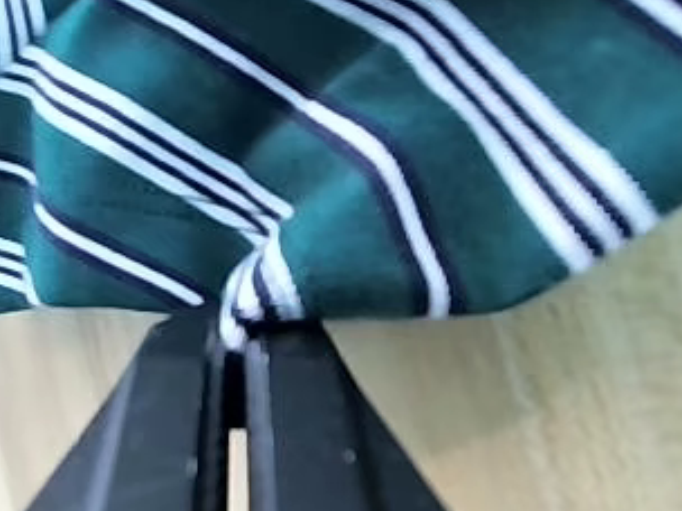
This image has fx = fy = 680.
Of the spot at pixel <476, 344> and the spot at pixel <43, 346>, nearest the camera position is the spot at pixel <476, 344>.
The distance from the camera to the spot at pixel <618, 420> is 3.8 inches.
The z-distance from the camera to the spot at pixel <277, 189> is 3.7 inches.
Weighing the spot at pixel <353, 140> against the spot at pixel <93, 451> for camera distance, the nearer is the spot at pixel <93, 451>.
